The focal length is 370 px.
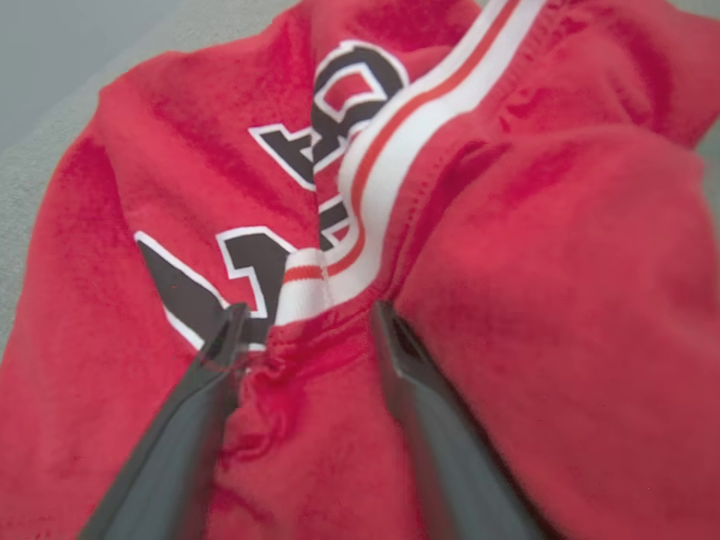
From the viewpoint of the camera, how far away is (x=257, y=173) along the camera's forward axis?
0.131 metres

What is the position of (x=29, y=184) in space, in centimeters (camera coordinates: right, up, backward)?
(-15.8, 4.2, -15.9)

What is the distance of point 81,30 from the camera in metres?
0.472

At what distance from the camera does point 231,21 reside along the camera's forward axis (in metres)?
0.255

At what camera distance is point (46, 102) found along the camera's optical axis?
45.9 centimetres

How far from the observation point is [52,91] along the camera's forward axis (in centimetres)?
46.5

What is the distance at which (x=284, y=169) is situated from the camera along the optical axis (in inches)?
5.18

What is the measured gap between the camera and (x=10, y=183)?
161mm

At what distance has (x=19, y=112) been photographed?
1.411 feet

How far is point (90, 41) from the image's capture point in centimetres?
48.9
